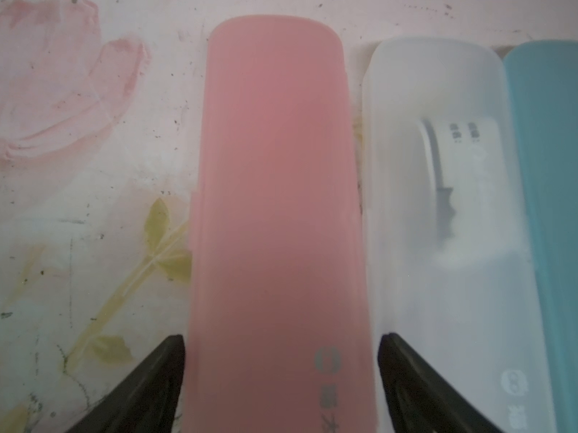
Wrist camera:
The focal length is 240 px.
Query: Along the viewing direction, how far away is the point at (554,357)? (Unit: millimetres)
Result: 115 millimetres, roughly.
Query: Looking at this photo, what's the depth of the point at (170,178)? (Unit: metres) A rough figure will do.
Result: 0.13 metres from the camera.
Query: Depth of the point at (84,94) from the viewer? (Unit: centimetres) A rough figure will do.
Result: Roughly 14 centimetres.
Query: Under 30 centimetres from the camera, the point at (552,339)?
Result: Yes.
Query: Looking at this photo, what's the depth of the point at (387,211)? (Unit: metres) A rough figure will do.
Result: 0.14 metres from the camera.
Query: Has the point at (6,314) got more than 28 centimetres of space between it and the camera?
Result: No.
